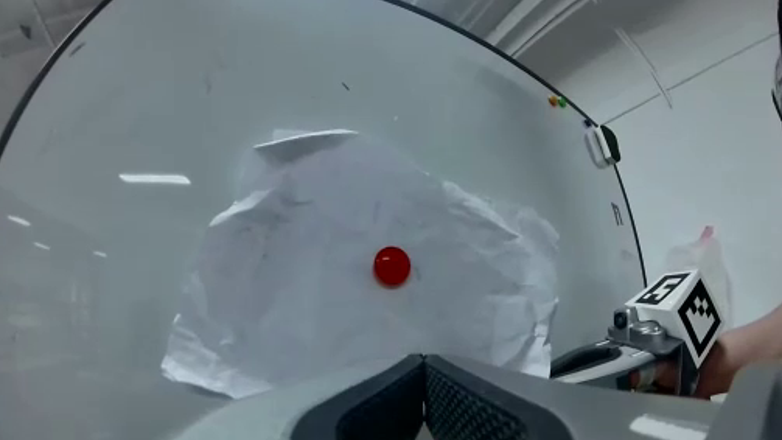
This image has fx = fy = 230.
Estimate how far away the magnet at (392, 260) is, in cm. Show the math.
True span ≈ 3.1 cm
Endpoints: (392, 246), (392, 286)
Span in the image = 286 - 246 = 40 px
Depth = focal length * true span / span in the image = 230 * 3.1 / 40 = 17.8 cm
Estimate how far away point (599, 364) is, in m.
0.178
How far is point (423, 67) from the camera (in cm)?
27.4
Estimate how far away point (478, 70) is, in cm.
33.9
